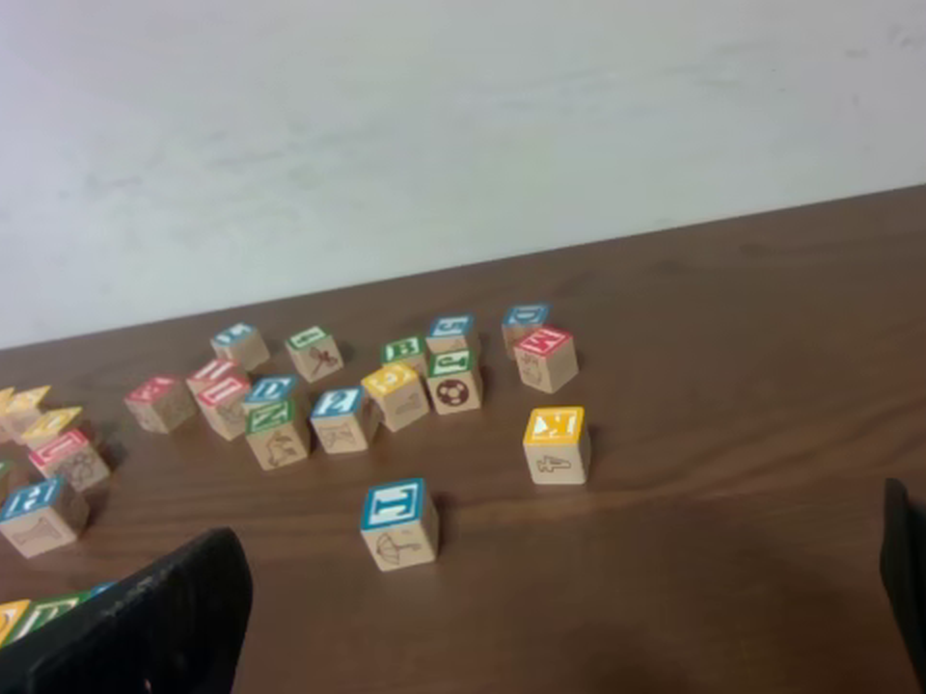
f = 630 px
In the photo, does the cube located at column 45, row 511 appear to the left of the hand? yes
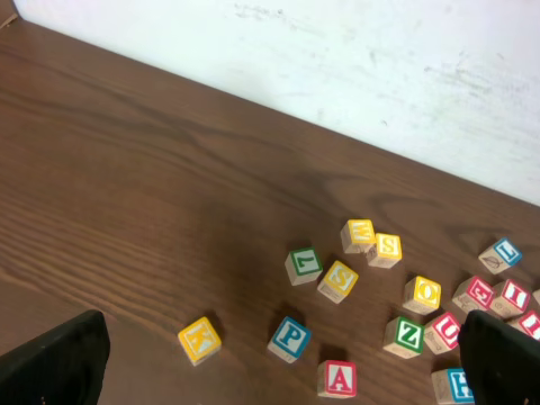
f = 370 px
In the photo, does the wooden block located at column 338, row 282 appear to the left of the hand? no
